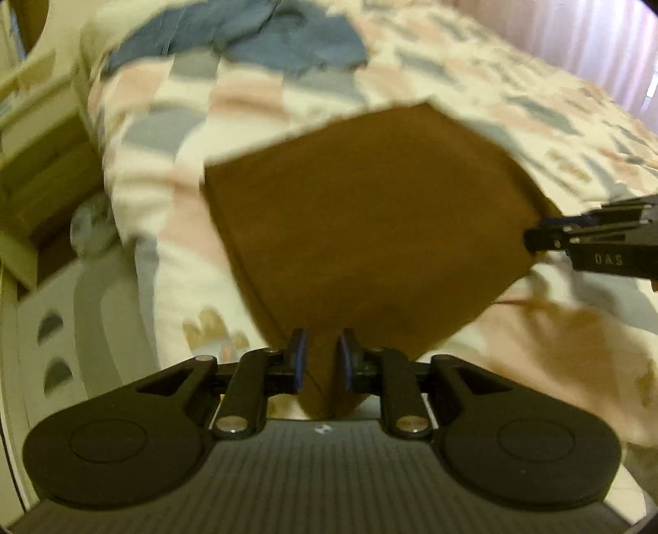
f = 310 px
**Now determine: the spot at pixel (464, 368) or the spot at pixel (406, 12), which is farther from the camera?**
The spot at pixel (406, 12)

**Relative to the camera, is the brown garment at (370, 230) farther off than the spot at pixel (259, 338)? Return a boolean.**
True

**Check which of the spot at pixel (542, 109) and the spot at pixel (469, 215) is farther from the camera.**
The spot at pixel (542, 109)

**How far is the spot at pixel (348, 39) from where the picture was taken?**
0.50m

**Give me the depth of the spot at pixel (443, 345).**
0.17m

